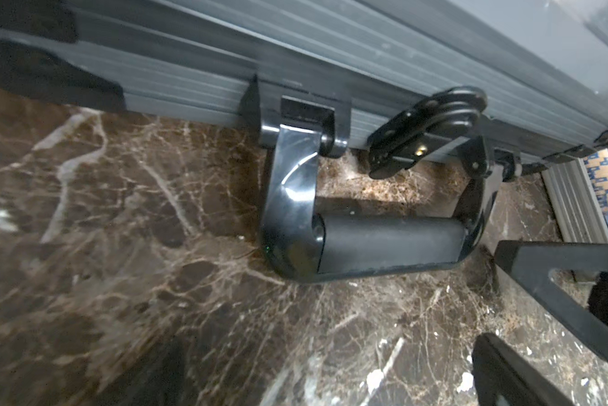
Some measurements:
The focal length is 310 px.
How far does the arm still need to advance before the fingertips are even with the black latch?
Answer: 5.9 centimeters
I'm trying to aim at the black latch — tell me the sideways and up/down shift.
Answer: 4.0 centimeters to the right, then 4.7 centimeters up
